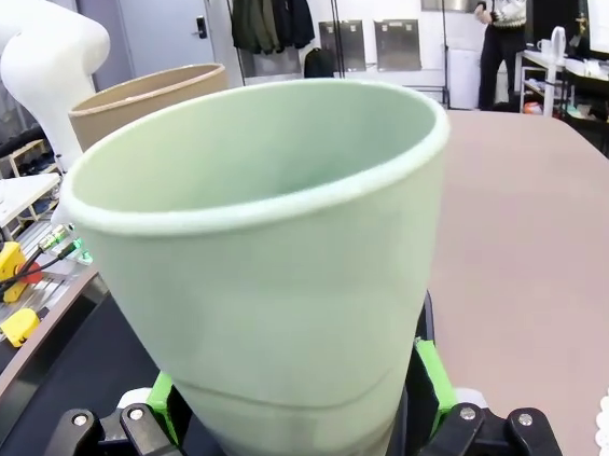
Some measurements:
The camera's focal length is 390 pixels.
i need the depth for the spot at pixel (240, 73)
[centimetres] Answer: ~384.8 cm
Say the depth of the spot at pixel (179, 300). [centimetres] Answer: ~6.1 cm
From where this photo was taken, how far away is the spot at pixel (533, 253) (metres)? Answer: ~0.277 m
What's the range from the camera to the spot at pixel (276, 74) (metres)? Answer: ~3.851 m
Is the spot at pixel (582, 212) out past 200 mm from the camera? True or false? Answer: true
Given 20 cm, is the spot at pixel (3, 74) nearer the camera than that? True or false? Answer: false
